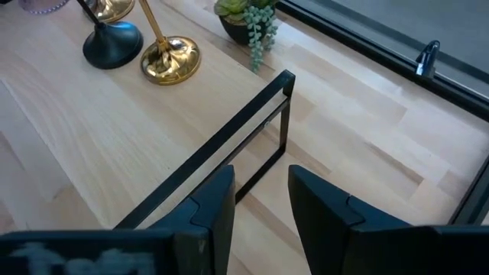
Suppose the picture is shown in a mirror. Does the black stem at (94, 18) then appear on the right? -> yes
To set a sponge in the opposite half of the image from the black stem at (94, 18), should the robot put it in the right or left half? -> right
